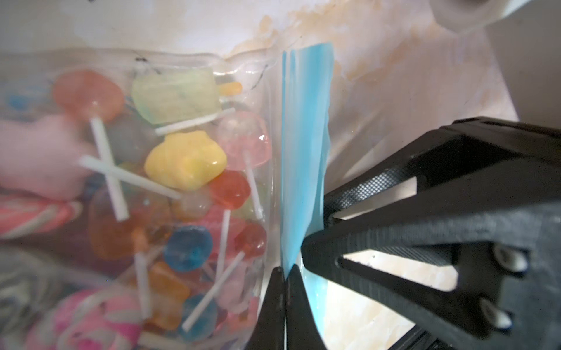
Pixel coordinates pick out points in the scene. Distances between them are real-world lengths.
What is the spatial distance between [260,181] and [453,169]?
9.1 cm

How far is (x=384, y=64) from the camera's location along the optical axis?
0.361 ft

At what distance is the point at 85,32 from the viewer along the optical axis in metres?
0.058

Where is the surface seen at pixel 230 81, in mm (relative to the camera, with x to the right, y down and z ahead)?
(-20, -33, 78)

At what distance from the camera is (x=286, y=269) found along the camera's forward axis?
8.8 centimetres

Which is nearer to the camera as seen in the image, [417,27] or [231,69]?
[231,69]

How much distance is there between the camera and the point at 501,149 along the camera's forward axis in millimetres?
75

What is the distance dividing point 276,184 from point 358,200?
44 millimetres

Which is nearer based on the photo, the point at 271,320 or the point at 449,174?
the point at 271,320

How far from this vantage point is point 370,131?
4.56 inches

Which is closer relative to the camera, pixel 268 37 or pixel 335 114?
pixel 268 37

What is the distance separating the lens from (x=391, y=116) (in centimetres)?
12.1

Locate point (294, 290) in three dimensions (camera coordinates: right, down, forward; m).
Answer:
(0.005, 0.044, 0.076)

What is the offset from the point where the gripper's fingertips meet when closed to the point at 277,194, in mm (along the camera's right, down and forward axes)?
(-2, -39, 1)

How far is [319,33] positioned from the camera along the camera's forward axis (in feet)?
0.294

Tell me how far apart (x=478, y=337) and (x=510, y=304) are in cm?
1.6

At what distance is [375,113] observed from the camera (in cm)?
11.5

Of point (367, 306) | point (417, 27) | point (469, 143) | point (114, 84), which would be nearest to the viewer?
point (114, 84)

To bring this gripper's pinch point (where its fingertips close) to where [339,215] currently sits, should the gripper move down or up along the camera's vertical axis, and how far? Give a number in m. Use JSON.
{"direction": "up", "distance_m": 0.024}

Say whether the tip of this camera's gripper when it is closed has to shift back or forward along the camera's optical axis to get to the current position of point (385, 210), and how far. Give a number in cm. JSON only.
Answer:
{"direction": "back", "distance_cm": 2.1}

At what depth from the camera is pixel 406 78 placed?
12.0cm

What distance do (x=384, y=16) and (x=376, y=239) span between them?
106 millimetres

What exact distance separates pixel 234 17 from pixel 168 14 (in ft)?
0.074

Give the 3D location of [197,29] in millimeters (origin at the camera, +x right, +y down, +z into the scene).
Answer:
(-30, -47, 70)

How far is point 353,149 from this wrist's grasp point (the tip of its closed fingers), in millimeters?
76

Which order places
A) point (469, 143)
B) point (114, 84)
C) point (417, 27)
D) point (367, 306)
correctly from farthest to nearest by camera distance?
point (367, 306), point (417, 27), point (469, 143), point (114, 84)

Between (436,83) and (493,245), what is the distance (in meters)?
0.110
